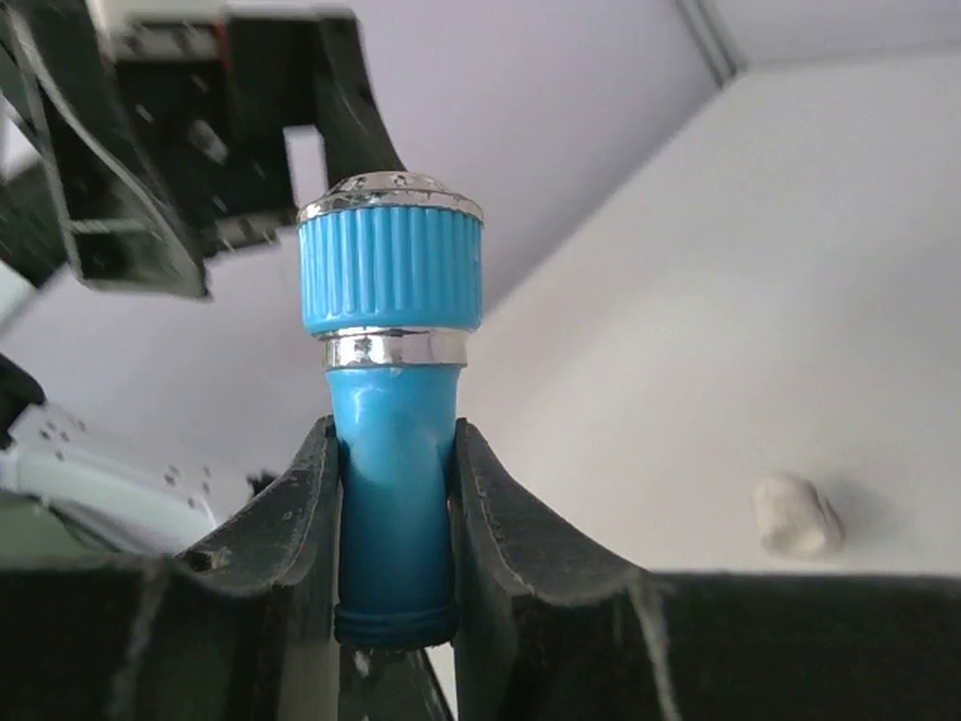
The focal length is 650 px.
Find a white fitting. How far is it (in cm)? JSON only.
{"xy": [799, 526], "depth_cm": 33.8}
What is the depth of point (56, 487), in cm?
50.1
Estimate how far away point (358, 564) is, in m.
0.11
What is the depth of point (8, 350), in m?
0.75
